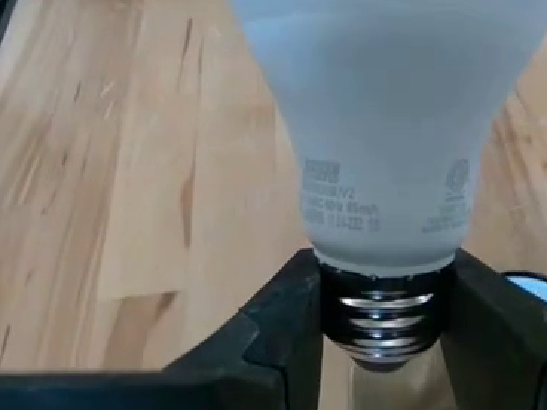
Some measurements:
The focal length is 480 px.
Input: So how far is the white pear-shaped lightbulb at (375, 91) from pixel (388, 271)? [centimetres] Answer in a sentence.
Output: The distance of the white pear-shaped lightbulb at (375, 91) from pixel (388, 271) is about 3.5 cm.
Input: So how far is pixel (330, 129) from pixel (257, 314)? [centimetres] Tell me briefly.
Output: The distance of pixel (330, 129) from pixel (257, 314) is about 3.3 cm.
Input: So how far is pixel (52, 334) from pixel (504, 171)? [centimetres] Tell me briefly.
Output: The distance of pixel (52, 334) from pixel (504, 171) is about 22.8 cm.
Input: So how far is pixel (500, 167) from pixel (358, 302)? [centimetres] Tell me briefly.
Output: The distance of pixel (500, 167) from pixel (358, 302) is about 17.0 cm.
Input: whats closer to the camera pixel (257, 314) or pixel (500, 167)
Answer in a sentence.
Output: Of the two, pixel (257, 314) and pixel (500, 167), the one nearest the camera is pixel (257, 314).
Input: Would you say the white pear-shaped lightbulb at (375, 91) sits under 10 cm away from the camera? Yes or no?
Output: Yes
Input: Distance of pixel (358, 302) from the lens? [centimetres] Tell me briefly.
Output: The picture puts pixel (358, 302) at a depth of 9.3 cm.
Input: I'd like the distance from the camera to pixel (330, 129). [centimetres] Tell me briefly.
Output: Pixel (330, 129) appears at a camera distance of 8.2 cm.
